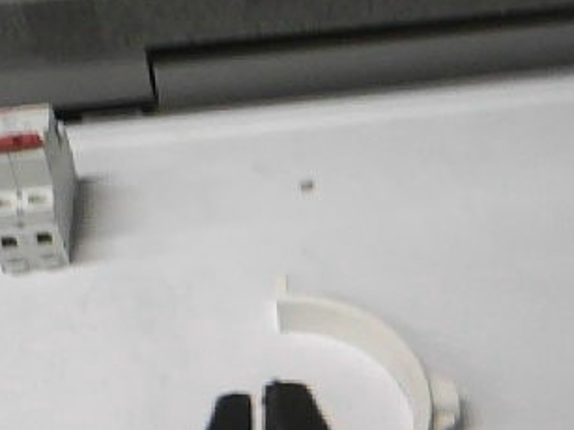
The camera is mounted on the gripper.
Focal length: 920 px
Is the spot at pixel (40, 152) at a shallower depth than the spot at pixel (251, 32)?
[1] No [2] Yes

[2]

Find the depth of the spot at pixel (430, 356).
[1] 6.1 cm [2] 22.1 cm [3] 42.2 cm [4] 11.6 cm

[3]

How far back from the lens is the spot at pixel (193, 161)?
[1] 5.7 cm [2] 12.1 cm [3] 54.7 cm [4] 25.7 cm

[3]

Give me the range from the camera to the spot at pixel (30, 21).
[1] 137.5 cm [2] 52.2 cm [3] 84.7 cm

[2]

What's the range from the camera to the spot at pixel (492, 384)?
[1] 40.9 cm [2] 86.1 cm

[1]

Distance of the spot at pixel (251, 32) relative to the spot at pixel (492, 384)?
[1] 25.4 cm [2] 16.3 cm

[1]

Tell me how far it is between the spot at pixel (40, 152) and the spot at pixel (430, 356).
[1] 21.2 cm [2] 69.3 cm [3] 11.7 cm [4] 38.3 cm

[1]

